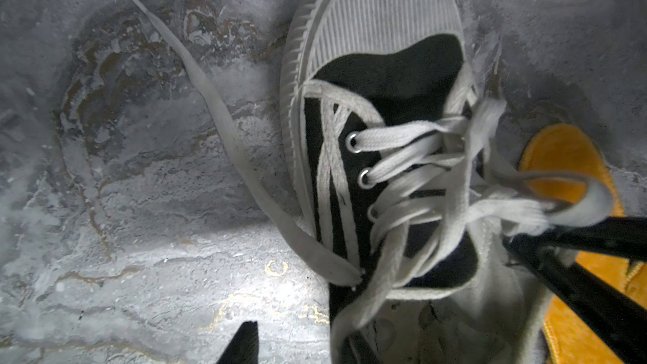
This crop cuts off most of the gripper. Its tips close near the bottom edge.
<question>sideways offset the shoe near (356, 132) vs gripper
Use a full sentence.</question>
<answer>The horizontal offset in the image from the tool tip to the shoe near (356, 132) is 1.2in right.</answer>
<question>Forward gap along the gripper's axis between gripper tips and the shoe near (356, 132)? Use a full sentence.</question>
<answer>The axial distance from the jaws to the shoe near (356, 132) is 2.7in.</answer>
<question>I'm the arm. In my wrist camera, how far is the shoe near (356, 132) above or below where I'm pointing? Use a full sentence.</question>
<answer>In tool coordinates, the vertical delta from the gripper's pointing axis to the shoe near (356, 132) is 2.3in up.</answer>
